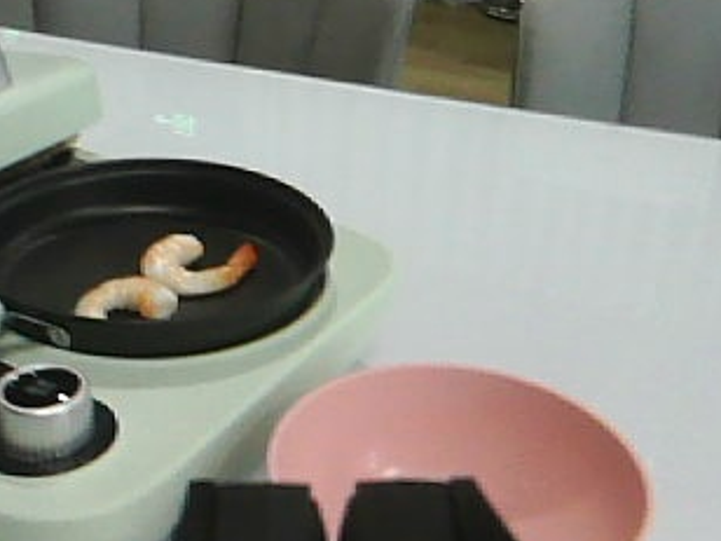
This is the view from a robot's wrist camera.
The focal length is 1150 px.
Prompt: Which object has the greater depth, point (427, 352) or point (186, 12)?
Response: point (186, 12)

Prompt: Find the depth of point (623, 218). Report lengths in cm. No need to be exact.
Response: 74

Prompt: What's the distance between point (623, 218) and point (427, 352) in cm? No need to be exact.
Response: 23

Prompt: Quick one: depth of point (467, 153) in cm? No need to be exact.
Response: 82

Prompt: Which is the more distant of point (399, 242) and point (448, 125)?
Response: point (448, 125)

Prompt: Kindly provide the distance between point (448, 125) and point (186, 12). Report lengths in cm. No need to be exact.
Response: 63

